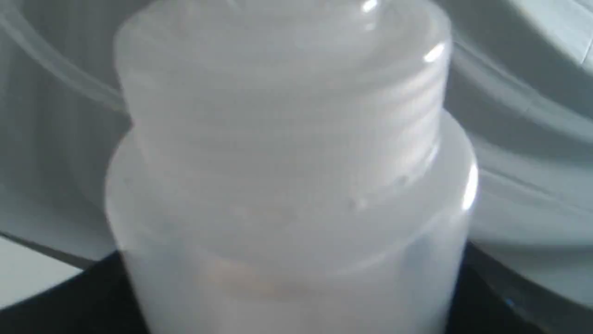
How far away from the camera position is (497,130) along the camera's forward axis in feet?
2.015

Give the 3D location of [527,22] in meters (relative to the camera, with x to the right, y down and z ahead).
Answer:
(0.319, -0.168, 0.596)

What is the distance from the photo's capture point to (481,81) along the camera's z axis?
59.9cm

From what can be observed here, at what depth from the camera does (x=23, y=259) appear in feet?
1.530

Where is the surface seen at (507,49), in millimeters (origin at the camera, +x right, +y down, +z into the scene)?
(294, -131, 602)

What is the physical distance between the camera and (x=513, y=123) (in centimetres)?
61.2

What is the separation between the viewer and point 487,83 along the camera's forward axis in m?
0.599

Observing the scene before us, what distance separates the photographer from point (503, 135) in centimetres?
61.5

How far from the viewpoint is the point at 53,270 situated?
0.475m

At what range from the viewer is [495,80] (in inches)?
23.65

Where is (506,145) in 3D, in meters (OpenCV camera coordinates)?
(0.299, 0.004, 0.618)

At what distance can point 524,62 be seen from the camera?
602mm
